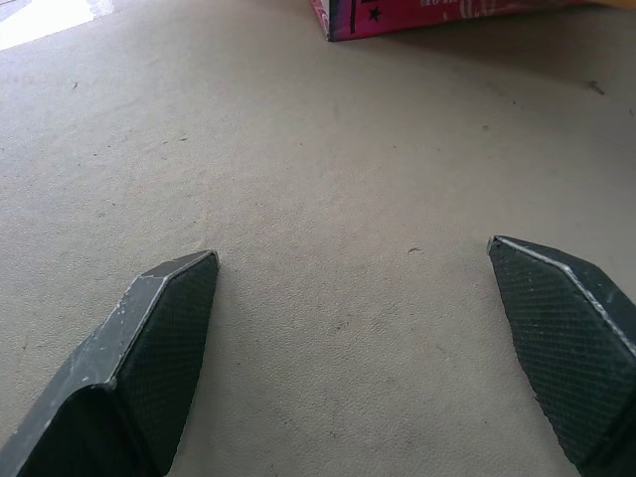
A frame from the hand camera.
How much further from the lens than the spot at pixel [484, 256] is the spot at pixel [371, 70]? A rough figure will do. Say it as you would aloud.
Forty-five millimetres
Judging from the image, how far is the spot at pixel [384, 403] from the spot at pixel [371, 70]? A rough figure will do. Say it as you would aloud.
One hundred twenty-two millimetres
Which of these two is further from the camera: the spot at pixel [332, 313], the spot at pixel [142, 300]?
The spot at pixel [332, 313]
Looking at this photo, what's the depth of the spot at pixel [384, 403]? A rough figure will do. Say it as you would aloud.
Eighty-six millimetres
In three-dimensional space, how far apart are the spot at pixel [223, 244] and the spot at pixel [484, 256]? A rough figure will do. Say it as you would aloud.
Seventy-two millimetres
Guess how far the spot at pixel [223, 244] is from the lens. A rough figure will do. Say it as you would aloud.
One hundred nine millimetres
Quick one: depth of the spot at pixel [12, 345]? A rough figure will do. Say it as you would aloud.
Ninety-two millimetres
